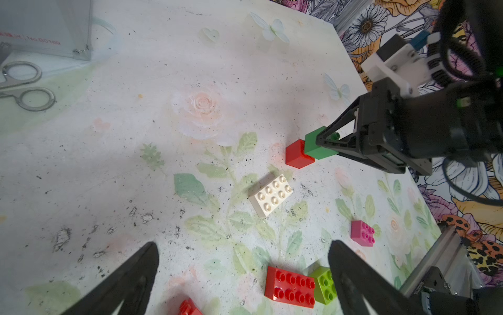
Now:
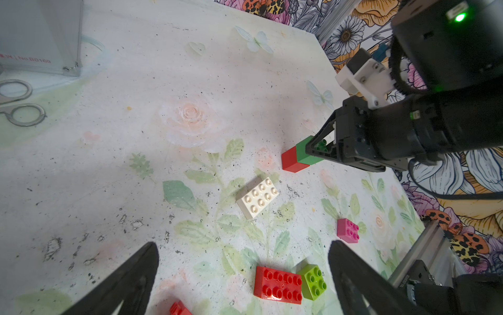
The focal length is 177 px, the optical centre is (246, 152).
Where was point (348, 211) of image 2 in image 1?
[363, 212]
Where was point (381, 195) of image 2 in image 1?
[396, 197]
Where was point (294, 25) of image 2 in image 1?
[311, 13]
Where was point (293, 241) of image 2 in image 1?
[305, 241]
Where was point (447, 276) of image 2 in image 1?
[463, 285]
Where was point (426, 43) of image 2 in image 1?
moved
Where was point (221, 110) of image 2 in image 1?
[234, 101]
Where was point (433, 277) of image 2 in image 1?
[449, 285]
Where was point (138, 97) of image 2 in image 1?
[150, 84]
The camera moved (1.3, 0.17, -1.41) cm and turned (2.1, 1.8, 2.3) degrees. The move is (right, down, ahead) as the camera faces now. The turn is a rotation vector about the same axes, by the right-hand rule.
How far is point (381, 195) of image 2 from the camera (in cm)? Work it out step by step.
In image 1: (396, 197)
Lens distortion: small
Corrected for the turn = (396, 197) rotated by (-2.1, -1.8, -2.3) degrees = (390, 197)
Shift in x = 390 - 381 = 9 px, too small to triangulate
Depth by eye: about 45.4 cm
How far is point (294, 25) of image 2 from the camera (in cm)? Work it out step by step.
In image 1: (311, 13)
Lens distortion: small, but non-square pixels can throw off triangulation
Depth by eye: about 66.5 cm
